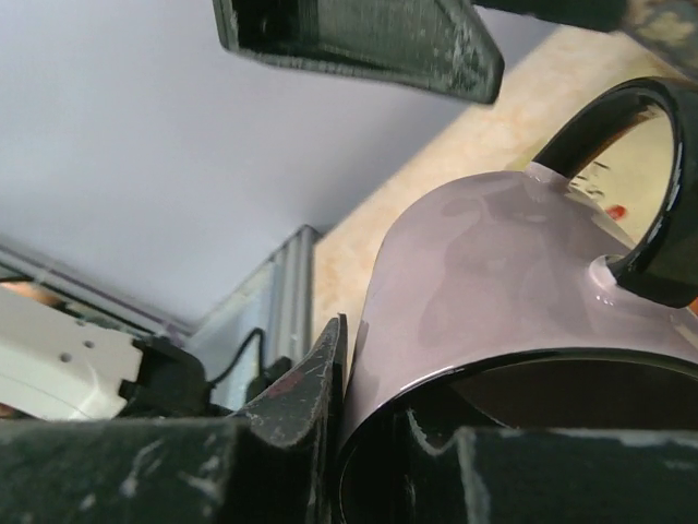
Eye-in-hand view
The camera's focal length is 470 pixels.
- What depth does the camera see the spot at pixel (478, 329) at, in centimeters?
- 7.7 centimeters
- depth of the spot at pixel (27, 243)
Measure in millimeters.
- 649 millimeters
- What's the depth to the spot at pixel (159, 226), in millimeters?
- 641 millimeters
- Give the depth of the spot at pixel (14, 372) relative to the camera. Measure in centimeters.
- 30.8 centimeters
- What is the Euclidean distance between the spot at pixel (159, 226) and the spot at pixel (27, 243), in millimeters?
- 176 millimeters
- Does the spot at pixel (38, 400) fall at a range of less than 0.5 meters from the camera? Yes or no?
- Yes
